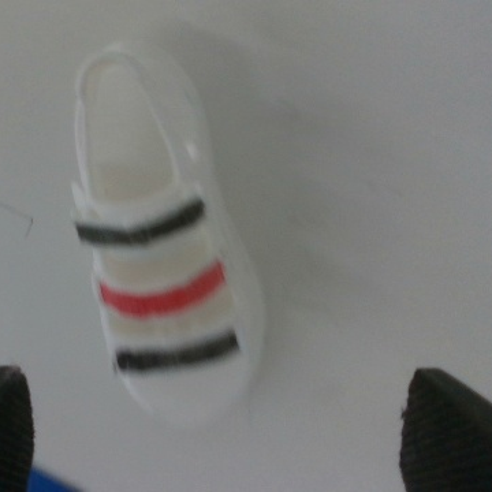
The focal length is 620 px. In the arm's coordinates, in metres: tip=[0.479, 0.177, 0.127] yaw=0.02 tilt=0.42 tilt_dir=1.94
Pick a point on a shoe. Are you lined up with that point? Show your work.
Shoe: at (179, 298)
Going straight down, the gripper lands at: (247, 344)
Error right in the picture ≈ -0.022 m
Error up in the picture ≈ 0.016 m
Picture right, in the arm's axes = (cos(yaw), sin(yaw)) = (cos(0.02), sin(0.02)) = (1.000, 0.020)
Picture up, in the arm's axes = (-sin(yaw), cos(yaw)) = (-0.020, 1.000)
Move = error right × picture right + error up × picture up = -0.022 × (1.000, 0.020) + 0.016 × (-0.020, 1.000) = (-0.022, 0.016) m
Goal = tip + move = (0.479, 0.177) + (-0.022, 0.016) = (0.457, 0.193) m
Length of the move = √((-0.022)² + 0.016²) = 0.027 m
Lined up (within 0.02 m)? 0.027 ≥ 0.02, so no
